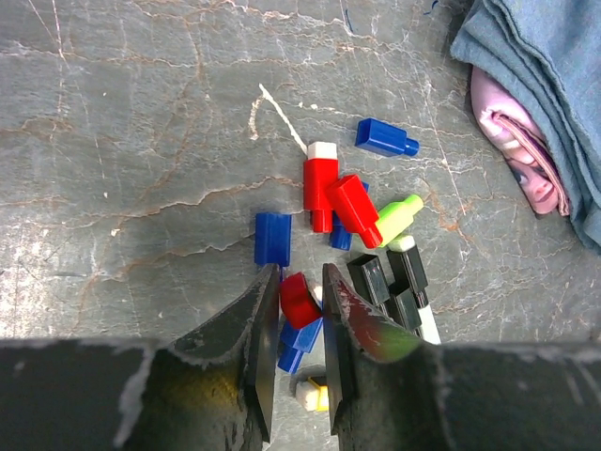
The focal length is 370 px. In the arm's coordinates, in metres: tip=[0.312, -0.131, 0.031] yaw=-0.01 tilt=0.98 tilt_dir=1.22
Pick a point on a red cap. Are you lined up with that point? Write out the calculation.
Red cap: at (299, 299)
Spot straight below the gripper: (300, 272)
Error right in the image: about -0.005 m
Error up in the image: about -0.009 m
Image right, in the arm's axes = (cos(yaw), sin(yaw)) = (cos(-0.01), sin(-0.01)) = (1.000, -0.010)
Image up, in the arm's axes = (-sin(yaw), cos(yaw)) = (0.010, 1.000)
Move = error right * image right + error up * image up = -0.005 * (1.000, -0.010) + (-0.009) * (0.010, 1.000) = (-0.005, -0.009) m
Target = tip + move = (0.312, -0.131) + (-0.005, -0.009) = (0.307, -0.140) m
Length of the move = sqrt((-0.005)^2 + (-0.009)^2) = 0.010 m
Lined up (within 0.02 m)? 0.010 < 0.02, so yes
